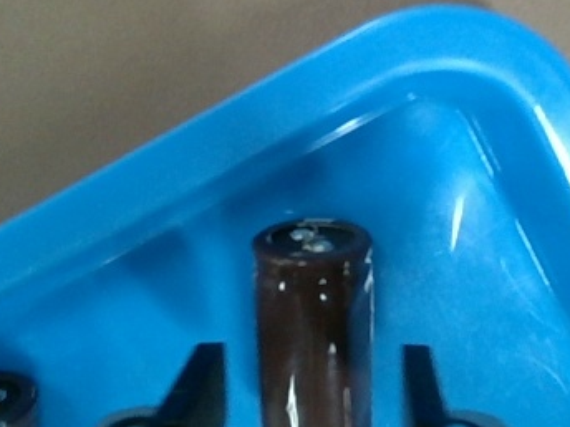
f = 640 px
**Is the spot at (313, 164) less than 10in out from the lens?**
Yes.

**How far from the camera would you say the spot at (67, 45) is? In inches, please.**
6.6in.

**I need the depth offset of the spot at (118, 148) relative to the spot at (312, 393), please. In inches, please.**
1.0in.

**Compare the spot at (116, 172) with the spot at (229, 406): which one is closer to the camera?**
The spot at (116, 172).

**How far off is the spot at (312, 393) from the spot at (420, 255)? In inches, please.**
1.9in.

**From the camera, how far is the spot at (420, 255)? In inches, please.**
6.7in.

